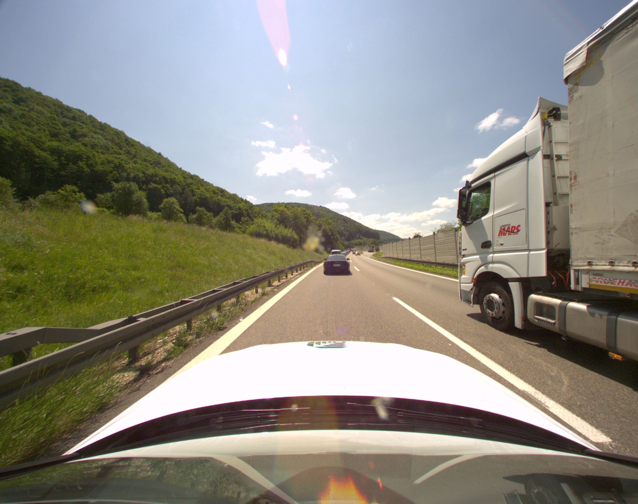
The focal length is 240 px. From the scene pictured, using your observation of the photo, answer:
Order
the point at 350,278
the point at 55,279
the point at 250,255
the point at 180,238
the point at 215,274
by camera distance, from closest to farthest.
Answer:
the point at 55,279 → the point at 215,274 → the point at 350,278 → the point at 180,238 → the point at 250,255

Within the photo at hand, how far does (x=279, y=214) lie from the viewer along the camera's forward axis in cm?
6801

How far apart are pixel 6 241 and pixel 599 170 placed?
1230 cm

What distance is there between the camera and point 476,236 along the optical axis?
5.15 metres

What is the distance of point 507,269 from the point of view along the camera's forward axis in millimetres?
4279

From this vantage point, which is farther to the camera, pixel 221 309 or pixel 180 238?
pixel 180 238

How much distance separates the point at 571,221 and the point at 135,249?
14.0 metres

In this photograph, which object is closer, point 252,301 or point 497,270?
point 497,270

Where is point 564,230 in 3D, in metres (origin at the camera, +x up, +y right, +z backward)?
(0.28, 3.40, -3.36)

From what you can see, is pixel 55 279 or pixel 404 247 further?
pixel 404 247

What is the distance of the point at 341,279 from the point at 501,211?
31.3 feet

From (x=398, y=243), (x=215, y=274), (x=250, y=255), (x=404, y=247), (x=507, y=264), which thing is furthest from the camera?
(x=398, y=243)

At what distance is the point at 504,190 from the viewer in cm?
436

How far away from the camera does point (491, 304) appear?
4783 millimetres

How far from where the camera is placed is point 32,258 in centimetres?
656

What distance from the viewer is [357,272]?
18210mm

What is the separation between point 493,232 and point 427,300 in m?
3.39

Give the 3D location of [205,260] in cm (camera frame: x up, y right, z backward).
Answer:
(-54, -651, -1317)

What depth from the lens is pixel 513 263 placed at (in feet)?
13.6

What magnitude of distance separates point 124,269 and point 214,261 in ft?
18.8

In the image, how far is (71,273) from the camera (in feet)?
22.1

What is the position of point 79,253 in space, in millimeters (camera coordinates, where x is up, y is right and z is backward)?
(-96, -7889, -7709)

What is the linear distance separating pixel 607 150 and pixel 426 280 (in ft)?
34.0
